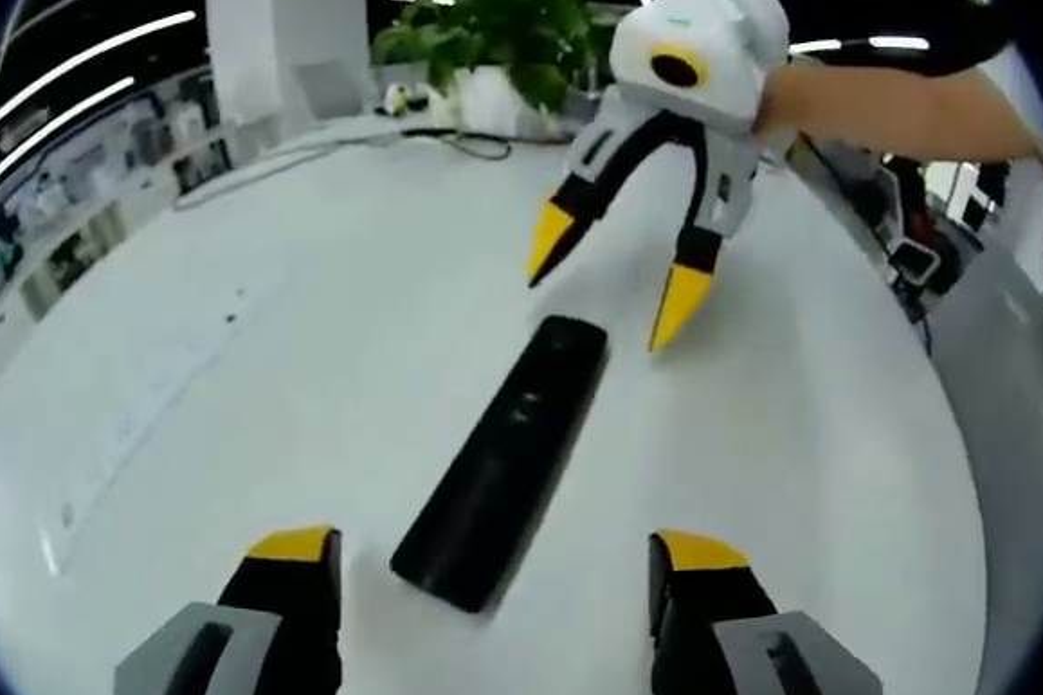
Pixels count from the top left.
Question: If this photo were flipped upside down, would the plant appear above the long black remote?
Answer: No.

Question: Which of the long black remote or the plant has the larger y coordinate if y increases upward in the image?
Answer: The plant.

